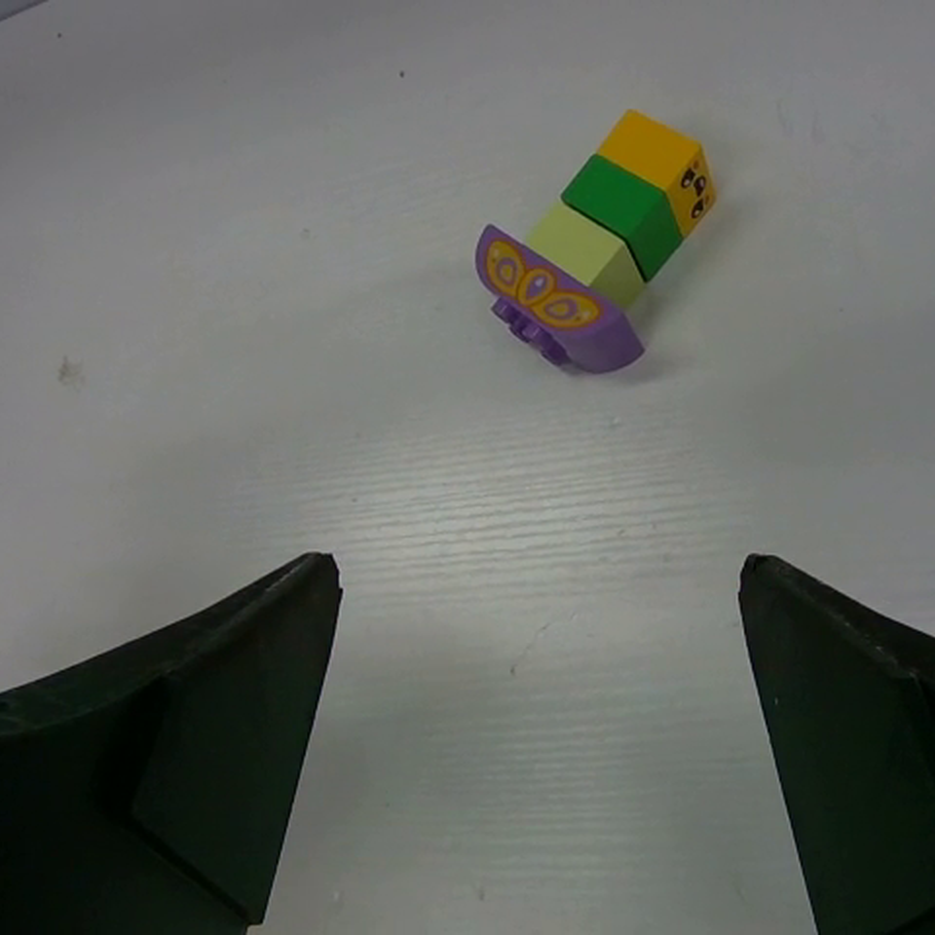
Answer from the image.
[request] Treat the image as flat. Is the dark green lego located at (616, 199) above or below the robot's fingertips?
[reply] above
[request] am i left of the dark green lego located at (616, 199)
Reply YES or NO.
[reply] YES
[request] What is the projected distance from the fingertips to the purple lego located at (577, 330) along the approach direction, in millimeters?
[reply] around 109 mm
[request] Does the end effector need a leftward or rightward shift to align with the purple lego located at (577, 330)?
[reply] right
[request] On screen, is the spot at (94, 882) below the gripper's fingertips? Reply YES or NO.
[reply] YES
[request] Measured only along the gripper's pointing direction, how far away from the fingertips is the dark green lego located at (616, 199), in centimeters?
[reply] around 14.7 cm
